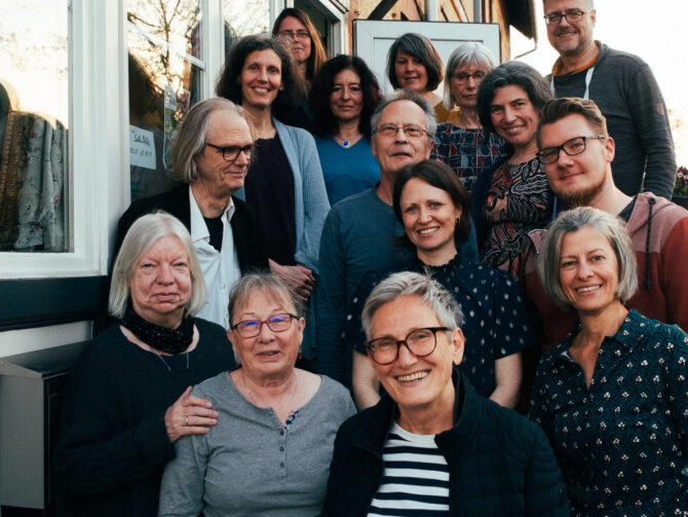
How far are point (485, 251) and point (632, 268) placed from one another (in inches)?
35.8

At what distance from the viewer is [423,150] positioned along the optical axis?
2.95 m

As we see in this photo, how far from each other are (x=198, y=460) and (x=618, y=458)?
1106 millimetres

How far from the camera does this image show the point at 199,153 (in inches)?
111

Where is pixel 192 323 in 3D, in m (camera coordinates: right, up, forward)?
(-0.48, -0.21, 2.49)

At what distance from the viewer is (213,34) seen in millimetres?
4053

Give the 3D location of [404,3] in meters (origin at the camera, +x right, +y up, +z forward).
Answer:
(0.71, 3.01, 9.34)

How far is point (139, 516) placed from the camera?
2216mm

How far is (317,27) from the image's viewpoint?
6.68 m

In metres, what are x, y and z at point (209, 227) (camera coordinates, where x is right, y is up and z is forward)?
(-0.49, 0.11, 2.86)

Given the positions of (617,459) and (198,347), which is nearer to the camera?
(617,459)

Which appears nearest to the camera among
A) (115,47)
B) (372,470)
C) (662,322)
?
(372,470)

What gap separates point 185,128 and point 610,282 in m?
1.59

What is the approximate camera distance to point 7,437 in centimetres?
234

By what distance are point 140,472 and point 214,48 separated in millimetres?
2540

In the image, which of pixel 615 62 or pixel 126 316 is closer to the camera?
pixel 126 316

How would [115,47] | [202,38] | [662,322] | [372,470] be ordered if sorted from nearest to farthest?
1. [372,470]
2. [662,322]
3. [115,47]
4. [202,38]

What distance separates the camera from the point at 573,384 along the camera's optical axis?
212cm

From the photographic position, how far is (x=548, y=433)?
216 centimetres

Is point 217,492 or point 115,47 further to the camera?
point 115,47

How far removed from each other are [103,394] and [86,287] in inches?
23.4

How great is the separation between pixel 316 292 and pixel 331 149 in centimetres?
110

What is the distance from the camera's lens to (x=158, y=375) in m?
2.31
